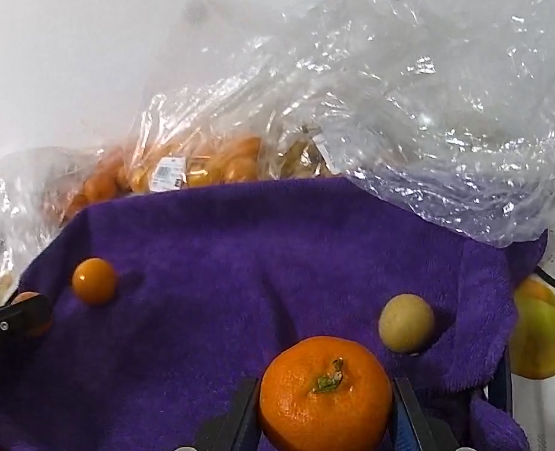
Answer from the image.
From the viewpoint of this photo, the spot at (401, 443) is 80 mm away.
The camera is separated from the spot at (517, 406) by 112 mm.
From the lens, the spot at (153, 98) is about 380 mm away.
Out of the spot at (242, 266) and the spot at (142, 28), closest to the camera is the spot at (242, 266).
